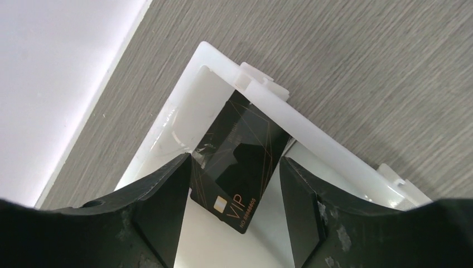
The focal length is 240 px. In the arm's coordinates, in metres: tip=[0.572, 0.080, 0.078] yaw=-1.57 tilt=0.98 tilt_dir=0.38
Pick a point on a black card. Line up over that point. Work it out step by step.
Black card: pixel (245, 139)
Going straight down, the gripper lands at: (251, 158)
Error right in the picture ≈ -0.004 m
Error up in the picture ≈ 0.013 m
Picture right, in the arm's axes = (cos(yaw), sin(yaw)) = (cos(-1.57), sin(-1.57)) = (0.001, -1.000)
Picture up, in the arm's axes = (-sin(yaw), cos(yaw)) = (1.000, 0.001)
Move = error right × picture right + error up × picture up = -0.004 × (0.001, -1.000) + 0.013 × (1.000, 0.001) = (0.013, 0.004) m
Target = tip + move = (0.572, 0.080) + (0.013, 0.004) = (0.585, 0.084) m
Distance to move = √(0.013² + 0.004²) = 0.014 m
Already lined up (within 0.02 m)? 0.014 < 0.02, so yes
